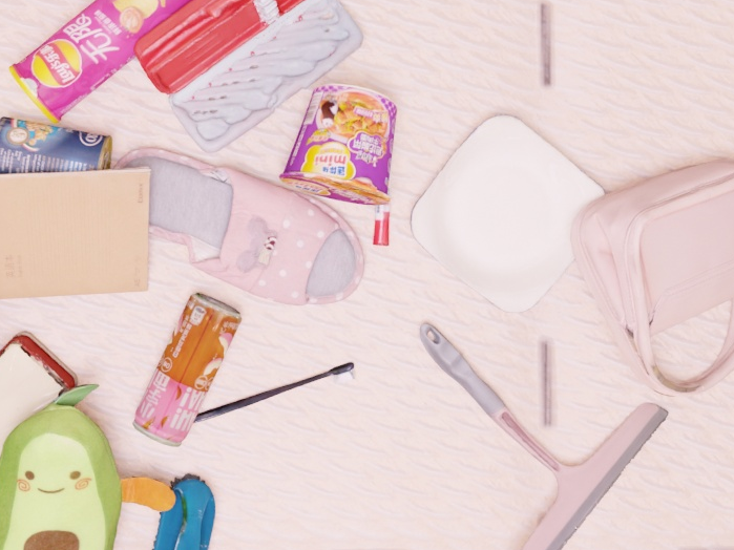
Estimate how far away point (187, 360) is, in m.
0.937
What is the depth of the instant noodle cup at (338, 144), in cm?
94.2
